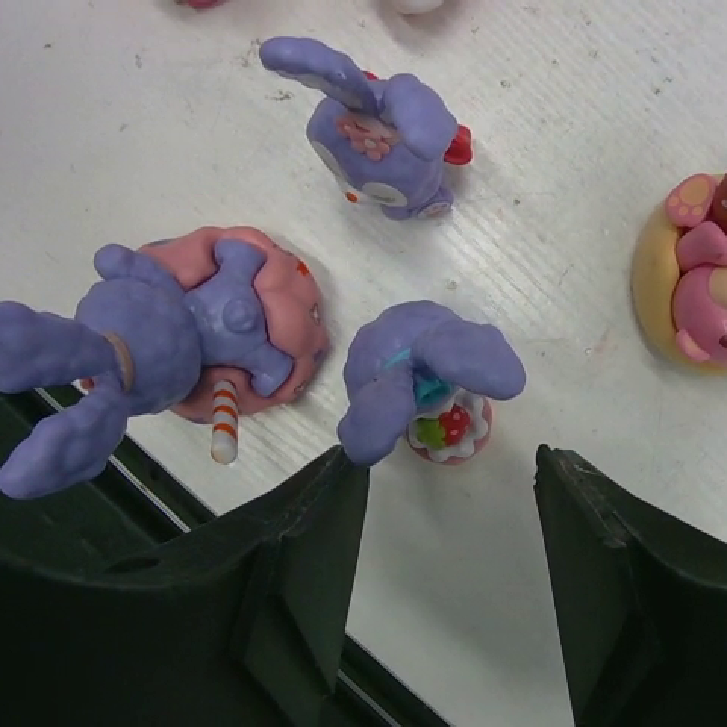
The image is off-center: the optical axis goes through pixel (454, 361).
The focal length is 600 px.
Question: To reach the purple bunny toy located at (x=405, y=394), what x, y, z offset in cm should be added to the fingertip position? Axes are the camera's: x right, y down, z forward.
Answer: (-0.6, -1.3, -3.7)

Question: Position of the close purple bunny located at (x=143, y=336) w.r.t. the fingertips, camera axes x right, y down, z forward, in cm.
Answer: (-7.0, -2.4, -1.1)

